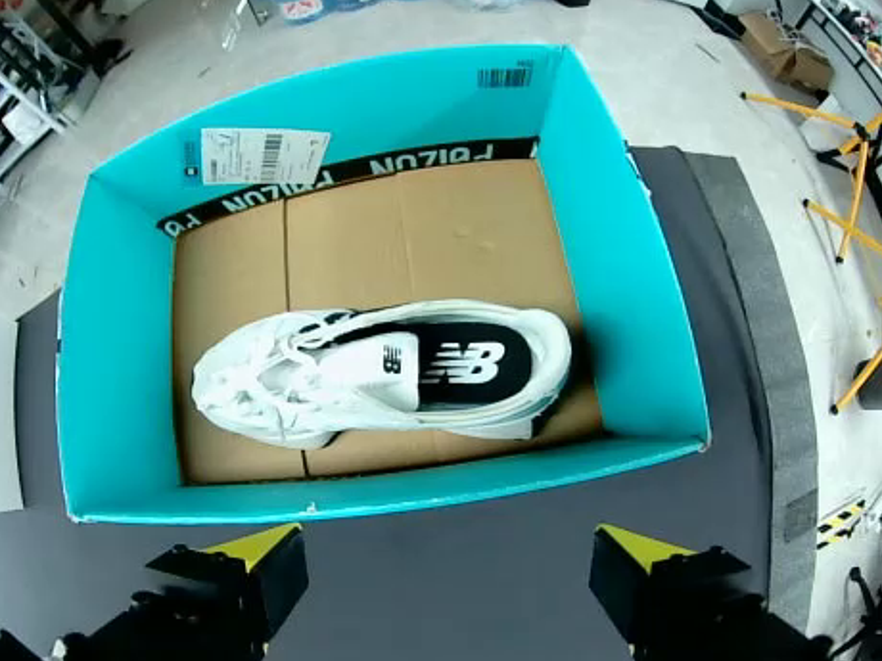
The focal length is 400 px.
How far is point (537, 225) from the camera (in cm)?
34.2
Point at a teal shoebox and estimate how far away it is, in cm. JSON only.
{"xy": [394, 110], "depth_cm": 25.9}
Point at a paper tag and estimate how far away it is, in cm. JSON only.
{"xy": [236, 154], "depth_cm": 26.2}
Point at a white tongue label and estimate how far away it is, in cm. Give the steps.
Location: (376, 364)
Edge pixels: (323, 375), (417, 372)
Span in pixels = sqrt((417 - 323)^2 + (375 - 372)^2) = 94 px
Real span: about 6.0 cm
Depth = focal length * real span / span in pixels = 400 * 6.0 / 94 = 25.5 cm
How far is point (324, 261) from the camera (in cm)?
34.4
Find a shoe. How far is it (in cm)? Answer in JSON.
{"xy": [470, 368], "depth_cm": 28.2}
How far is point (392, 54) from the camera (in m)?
0.203
